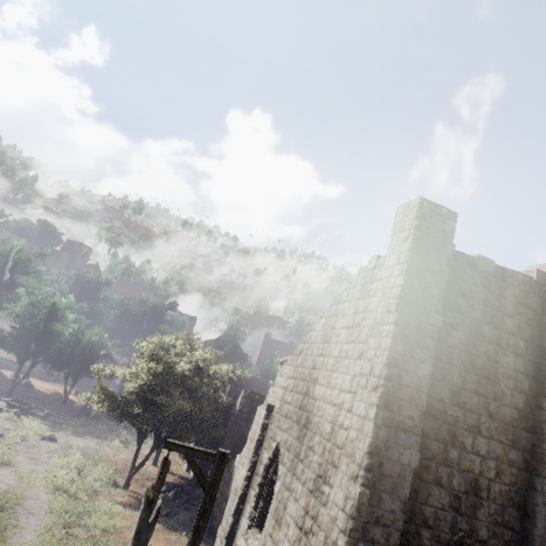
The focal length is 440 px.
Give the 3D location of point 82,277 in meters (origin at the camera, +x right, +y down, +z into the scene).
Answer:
(-25.05, -0.03, 63.57)

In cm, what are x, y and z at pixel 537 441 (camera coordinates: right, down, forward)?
(720, 449, 1158)

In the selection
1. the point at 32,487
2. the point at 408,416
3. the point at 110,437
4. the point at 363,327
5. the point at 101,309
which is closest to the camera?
the point at 408,416

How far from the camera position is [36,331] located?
4175cm

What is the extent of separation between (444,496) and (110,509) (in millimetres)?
16021

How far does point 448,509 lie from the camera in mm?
10962

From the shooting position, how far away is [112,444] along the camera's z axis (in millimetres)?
34645

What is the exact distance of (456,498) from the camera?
1104cm

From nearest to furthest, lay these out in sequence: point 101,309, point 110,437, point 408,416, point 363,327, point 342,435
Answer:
point 408,416 < point 342,435 < point 363,327 < point 110,437 < point 101,309

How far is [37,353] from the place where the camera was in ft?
134

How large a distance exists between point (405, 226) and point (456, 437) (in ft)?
18.5

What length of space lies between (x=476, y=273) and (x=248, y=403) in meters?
15.7

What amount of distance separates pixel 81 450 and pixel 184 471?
22.6 feet

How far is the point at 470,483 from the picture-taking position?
11174 millimetres

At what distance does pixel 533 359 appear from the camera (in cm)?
1212

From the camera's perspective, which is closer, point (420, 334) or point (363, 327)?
point (420, 334)

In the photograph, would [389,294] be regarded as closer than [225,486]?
Yes

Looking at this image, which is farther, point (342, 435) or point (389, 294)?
point (342, 435)

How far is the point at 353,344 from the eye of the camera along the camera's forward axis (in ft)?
44.8

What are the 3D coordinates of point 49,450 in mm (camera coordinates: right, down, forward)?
(-12343, 9834, 28191)

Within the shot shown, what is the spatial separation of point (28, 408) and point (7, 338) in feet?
22.8

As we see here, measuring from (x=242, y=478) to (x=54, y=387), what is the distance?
40.2m

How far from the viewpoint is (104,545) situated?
17.7 meters
